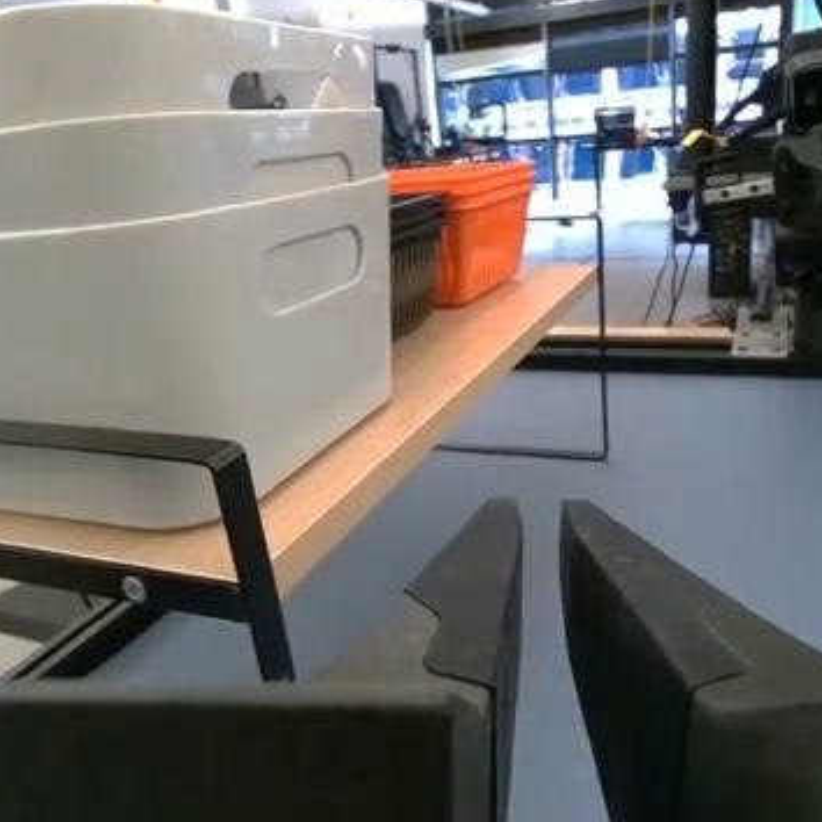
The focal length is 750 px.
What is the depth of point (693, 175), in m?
0.559
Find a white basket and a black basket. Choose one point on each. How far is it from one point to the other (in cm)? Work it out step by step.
White basket: at (105, 170), depth ≈ 16.3 cm
Black basket: at (416, 207), depth ≈ 37.4 cm
Difference across the image ≈ 7.3 cm
Depth difference = 37.4 - 16.3 = 21.1 cm
Straight-line distance = sqrt(difference across the image^2 + depth difference^2) = sqrt(7.3^2 + 21.1^2) = 22.3 cm
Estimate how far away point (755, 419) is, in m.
0.618
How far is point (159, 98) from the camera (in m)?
0.167
